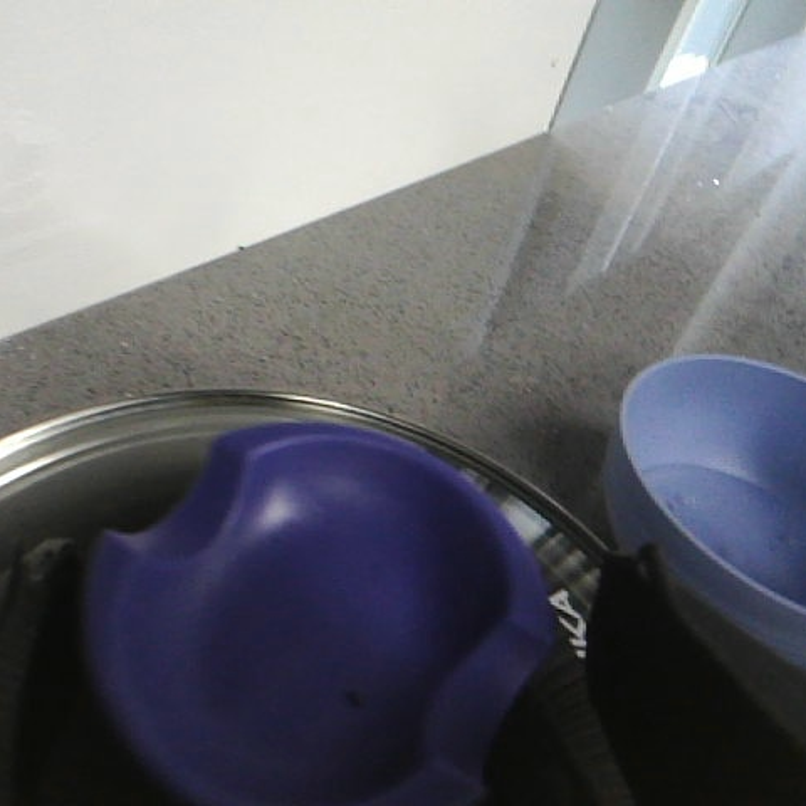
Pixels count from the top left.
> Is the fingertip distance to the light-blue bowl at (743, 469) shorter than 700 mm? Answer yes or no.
Yes
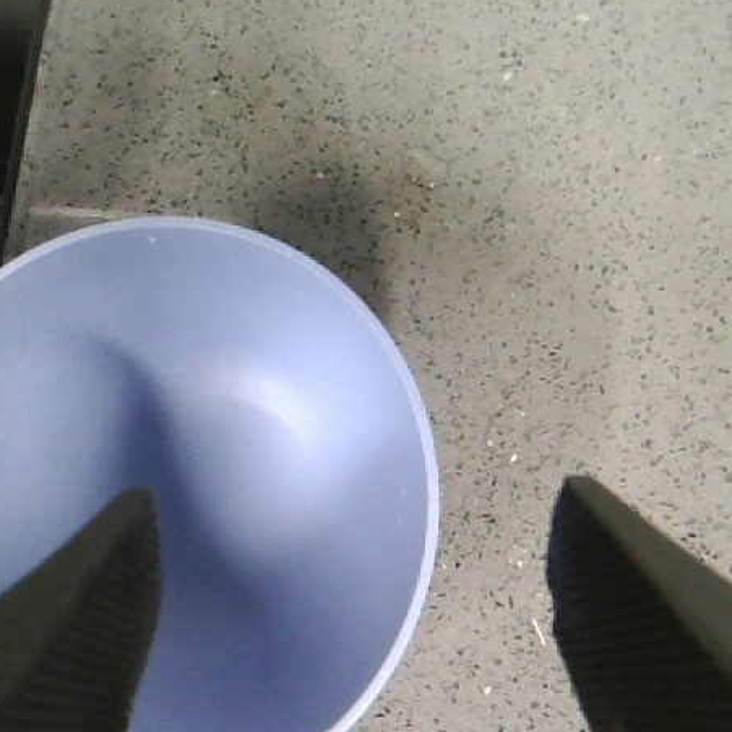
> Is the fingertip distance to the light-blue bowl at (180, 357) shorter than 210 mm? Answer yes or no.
Yes
